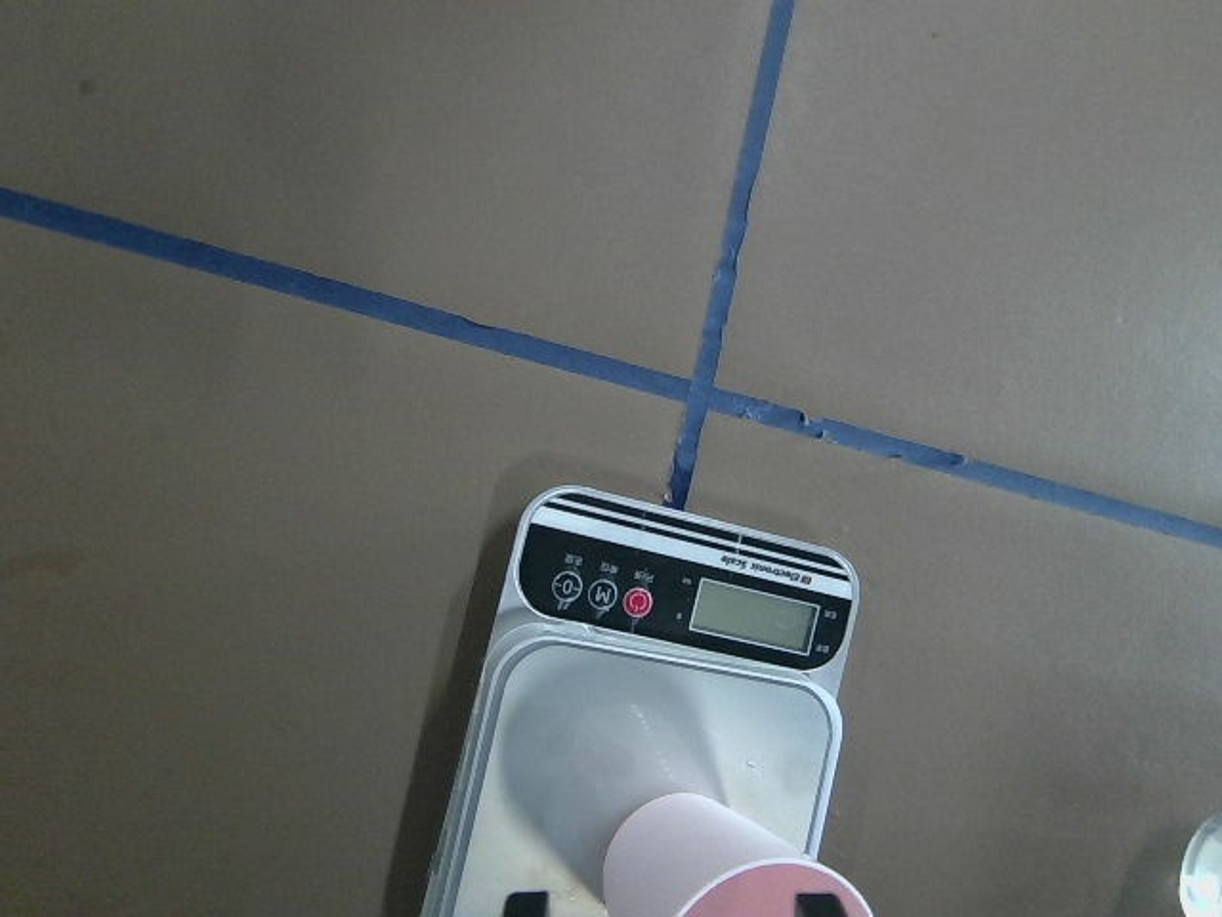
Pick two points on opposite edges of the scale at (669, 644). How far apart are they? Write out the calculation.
True size ≈ 14.8 cm
Opposite edges: (477, 693), (832, 784)
Apparent size = √((832 − 477)² + (784 − 693)²) = 366 px
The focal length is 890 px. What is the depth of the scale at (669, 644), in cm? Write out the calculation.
Distance from the camera = focal length × true size ÷ apparent size = 890 × 14.8 ÷ 366 = 36.0 cm
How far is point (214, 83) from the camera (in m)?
0.325
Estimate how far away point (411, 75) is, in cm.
34.3
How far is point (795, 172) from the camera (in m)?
0.385
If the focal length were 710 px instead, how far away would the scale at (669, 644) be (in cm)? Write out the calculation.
Distance from the camera = focal length × true size ÷ apparent size = 710 × 14.8 ÷ 366 = 28.7 cm
